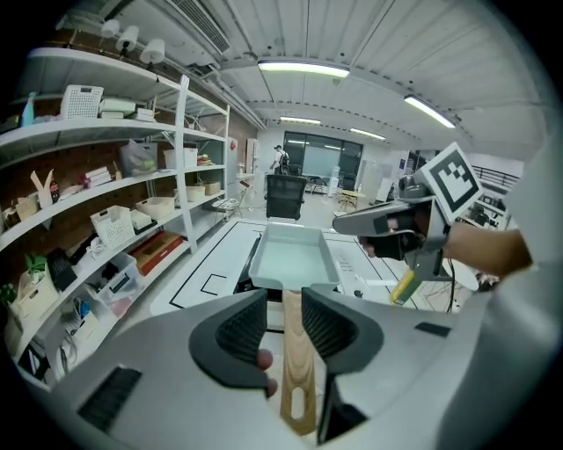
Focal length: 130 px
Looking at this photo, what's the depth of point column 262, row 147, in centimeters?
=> 477.6 centimeters
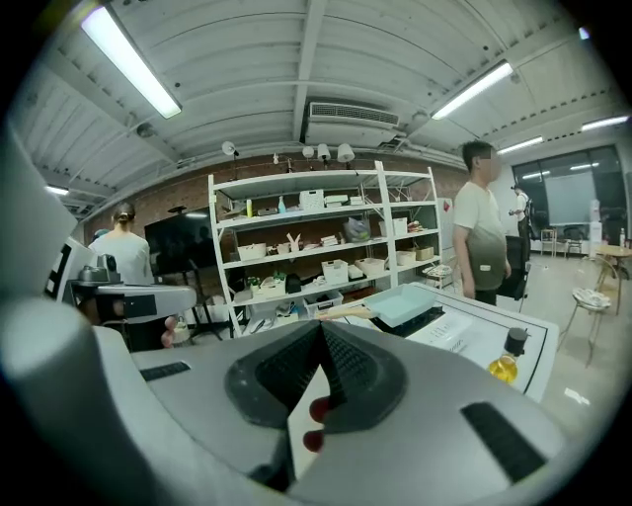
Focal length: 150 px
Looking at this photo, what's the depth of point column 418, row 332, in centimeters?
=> 34.2 centimeters
